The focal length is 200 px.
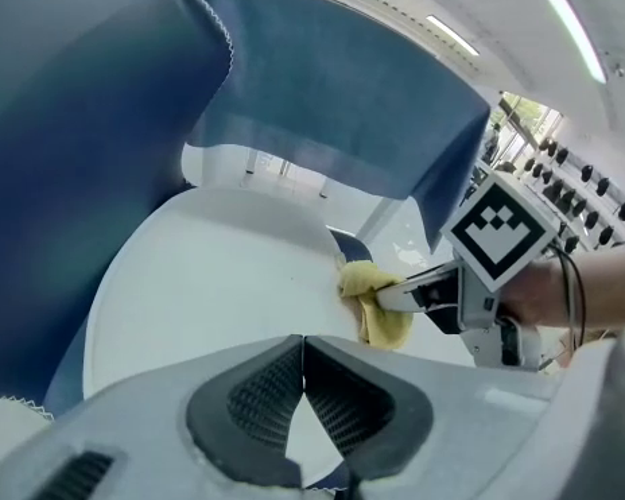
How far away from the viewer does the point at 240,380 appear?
0.063 m

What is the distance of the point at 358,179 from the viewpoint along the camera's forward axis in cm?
46.2

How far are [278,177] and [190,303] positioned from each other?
1.213m

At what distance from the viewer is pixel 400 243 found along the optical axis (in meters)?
1.301

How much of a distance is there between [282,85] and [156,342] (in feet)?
1.395

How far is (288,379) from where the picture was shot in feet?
0.305

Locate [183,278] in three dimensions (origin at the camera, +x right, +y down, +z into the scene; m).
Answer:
(-0.141, 0.033, 0.200)

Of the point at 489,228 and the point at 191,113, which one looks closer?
the point at 489,228

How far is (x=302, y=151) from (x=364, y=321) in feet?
1.162

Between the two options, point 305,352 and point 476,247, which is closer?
point 305,352

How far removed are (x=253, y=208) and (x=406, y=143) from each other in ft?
1.118

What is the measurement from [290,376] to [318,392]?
0.018 m

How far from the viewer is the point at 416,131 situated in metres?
0.356

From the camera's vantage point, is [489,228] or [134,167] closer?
[489,228]

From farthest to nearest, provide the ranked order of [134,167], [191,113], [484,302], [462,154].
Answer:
[462,154] > [191,113] > [134,167] > [484,302]

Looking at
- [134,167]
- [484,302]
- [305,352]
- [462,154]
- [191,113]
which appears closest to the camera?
[305,352]

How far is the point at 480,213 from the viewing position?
0.125 meters

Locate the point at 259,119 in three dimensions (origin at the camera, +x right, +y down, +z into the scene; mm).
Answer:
(-105, -261, 352)

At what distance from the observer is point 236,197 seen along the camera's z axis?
315 mm

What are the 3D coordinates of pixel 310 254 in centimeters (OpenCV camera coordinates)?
(-0.3, 0.6, 29.7)

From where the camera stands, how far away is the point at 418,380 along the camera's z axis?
6.2 centimetres

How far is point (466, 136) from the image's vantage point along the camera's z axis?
347mm

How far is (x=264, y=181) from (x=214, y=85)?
0.982 m
